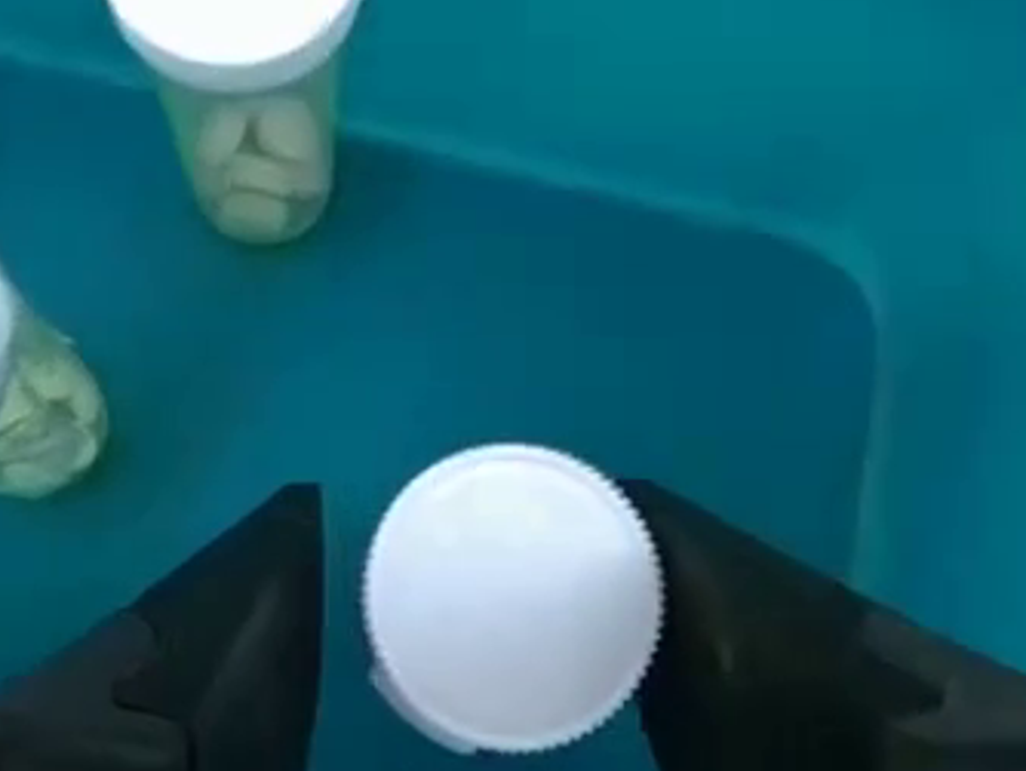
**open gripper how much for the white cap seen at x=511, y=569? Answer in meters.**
around 0.026 meters

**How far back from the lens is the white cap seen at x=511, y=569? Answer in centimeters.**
around 8.6 centimeters

